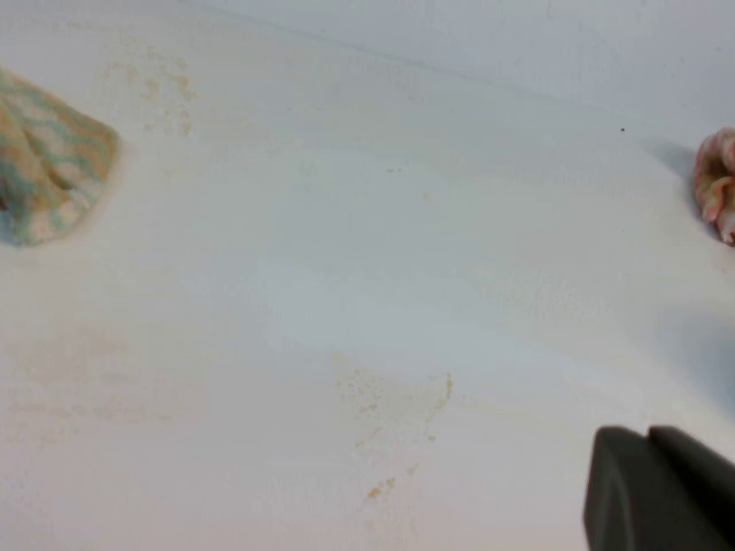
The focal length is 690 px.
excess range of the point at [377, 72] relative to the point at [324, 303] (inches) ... 5.8
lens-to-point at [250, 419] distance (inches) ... 9.2
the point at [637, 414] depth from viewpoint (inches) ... 11.0
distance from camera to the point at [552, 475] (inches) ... 9.8
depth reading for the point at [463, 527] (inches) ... 8.9
